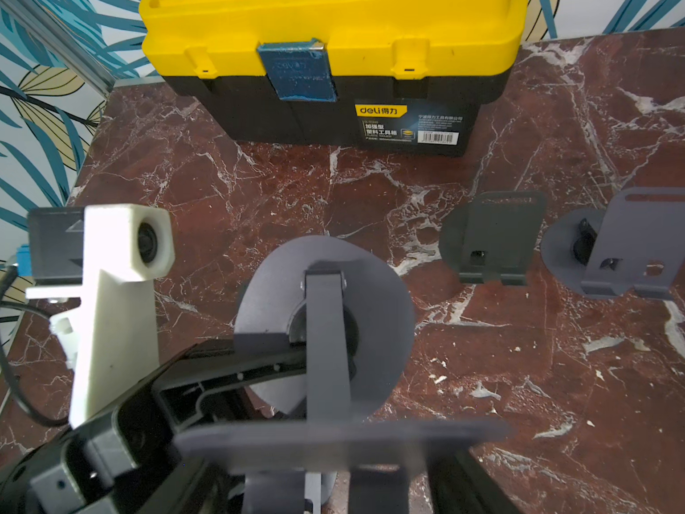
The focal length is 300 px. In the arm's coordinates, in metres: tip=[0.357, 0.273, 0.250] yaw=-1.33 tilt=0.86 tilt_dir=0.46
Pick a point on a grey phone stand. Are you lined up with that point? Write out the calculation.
Grey phone stand: at (324, 347)
Going straight down, the gripper lands at: (354, 419)
Offset right in the image ≈ -0.003 m
Offset up in the image ≈ 0.025 m
Image right, in the arm's axes = (cos(yaw), sin(yaw)) = (cos(-1.33), sin(-1.33)) = (0.238, -0.971)
Image up, in the arm's axes = (-sin(yaw), cos(yaw)) = (0.971, 0.238)
Move = offset right × image right + offset up × image up = -0.003 × (0.238, -0.971) + 0.025 × (0.971, 0.238) = (0.024, 0.009) m
Target = tip + move = (0.357, 0.273) + (0.024, 0.009) = (0.381, 0.282) m
Distance to move = √(0.024² + 0.009²) = 0.026 m
Lined up (within 0.02 m)? 0.026 ≥ 0.02, so no
